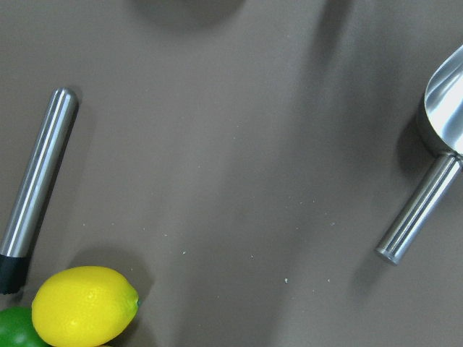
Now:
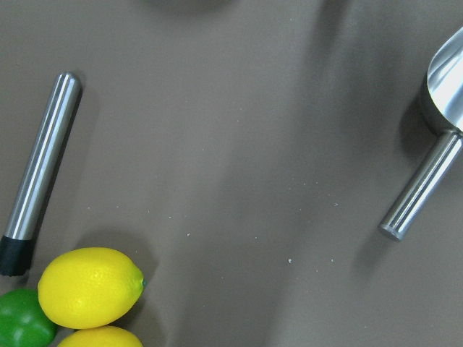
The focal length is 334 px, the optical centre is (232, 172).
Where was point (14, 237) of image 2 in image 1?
[8, 255]
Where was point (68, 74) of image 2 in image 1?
[64, 90]
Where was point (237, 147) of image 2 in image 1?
[234, 164]
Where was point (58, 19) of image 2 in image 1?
[54, 33]
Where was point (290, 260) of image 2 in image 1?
[286, 280]
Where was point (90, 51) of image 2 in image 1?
[87, 66]
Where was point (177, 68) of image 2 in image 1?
[174, 84]
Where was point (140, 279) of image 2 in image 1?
[135, 299]
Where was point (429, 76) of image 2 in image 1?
[427, 97]
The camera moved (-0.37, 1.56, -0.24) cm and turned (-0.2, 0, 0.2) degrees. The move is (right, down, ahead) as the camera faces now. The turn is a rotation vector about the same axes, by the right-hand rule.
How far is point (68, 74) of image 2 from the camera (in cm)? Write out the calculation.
Match in image 1: (64, 90)
Lens distortion: small
Without the rotation = (64, 90) rotated by (0.2, 0, -0.2) degrees = (64, 89)
Parallax in y = 89 - 74 = 15 px
Pixels from centre = 89 - 172 = -83 px
Depth = (focal length * move down - pixels from centre * move ahead) / parallax = (334 * 1.56 - (-83) * (-0.24)) / 15 = (521.04 - 19.92) / 15 = 501.12 / 15 = 33.4 cm
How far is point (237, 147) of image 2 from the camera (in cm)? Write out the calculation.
Match in image 1: (234, 164)
Lens distortion: small
Without the rotation = (234, 164) rotated by (0.2, 0, -0.2) degrees = (234, 163)
Parallax in y = 163 - 147 = 16 px
Pixels from centre = 163 - 172 = -9 px
Depth = (focal length * move down - pixels from centre * move ahead) / parallax = (334 * 1.56 - (-9) * (-0.24)) / 16 = (521.04 - 2.16) / 16 = 518.88 / 16 = 32.4 cm
